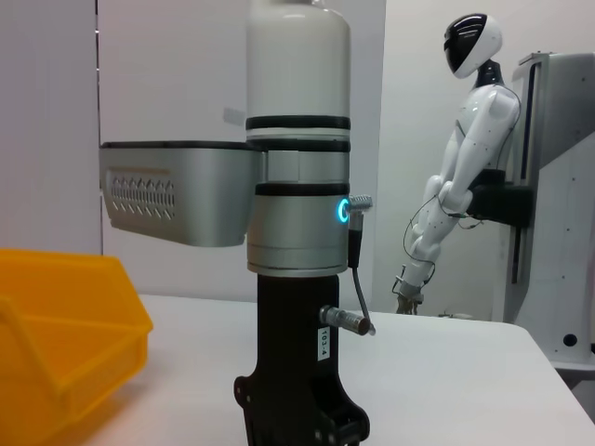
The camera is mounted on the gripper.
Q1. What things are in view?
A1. robot arm parts, a humanoid robot, an open yellow-orange bin, a white table

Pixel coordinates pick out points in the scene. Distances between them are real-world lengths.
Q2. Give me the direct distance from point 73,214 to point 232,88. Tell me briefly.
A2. Approximately 29.3 centimetres.

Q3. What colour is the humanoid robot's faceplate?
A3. black

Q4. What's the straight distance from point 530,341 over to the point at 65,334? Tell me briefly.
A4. 51.8 centimetres or so.

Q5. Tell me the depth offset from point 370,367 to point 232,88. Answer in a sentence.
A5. Point 232,88 sits 20.0 centimetres further back.

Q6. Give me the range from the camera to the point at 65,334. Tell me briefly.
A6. Looks like 52.3 centimetres.

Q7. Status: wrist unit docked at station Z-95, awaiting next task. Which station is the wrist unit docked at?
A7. Z-95

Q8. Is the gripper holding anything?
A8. no held object is visible

